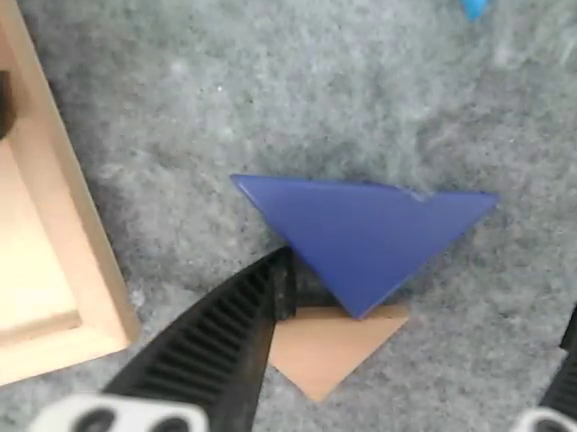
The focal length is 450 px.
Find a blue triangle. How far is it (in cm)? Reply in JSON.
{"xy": [364, 236], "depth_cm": 11.2}
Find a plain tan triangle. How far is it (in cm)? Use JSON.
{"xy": [319, 346], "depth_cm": 11.8}
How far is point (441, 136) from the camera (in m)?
0.116
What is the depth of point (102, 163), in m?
0.117
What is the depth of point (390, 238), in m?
0.112
